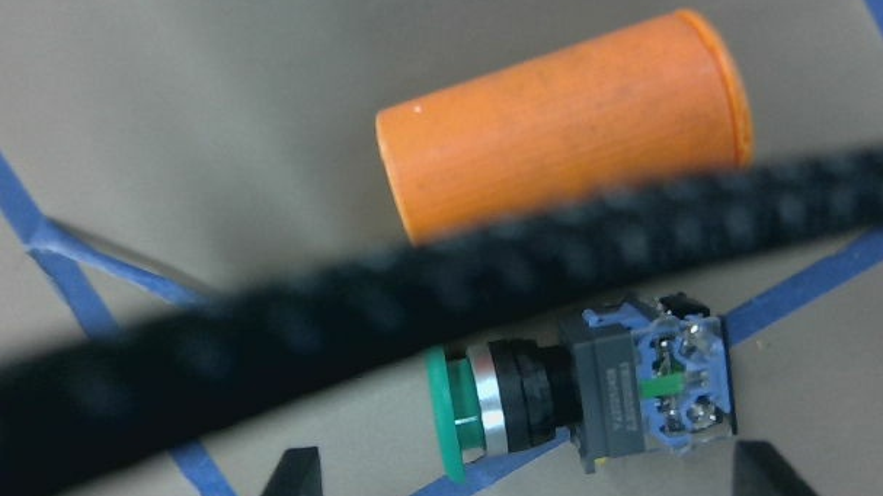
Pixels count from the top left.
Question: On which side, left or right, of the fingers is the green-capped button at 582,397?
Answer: right

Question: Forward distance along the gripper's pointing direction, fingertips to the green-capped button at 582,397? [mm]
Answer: 12 mm

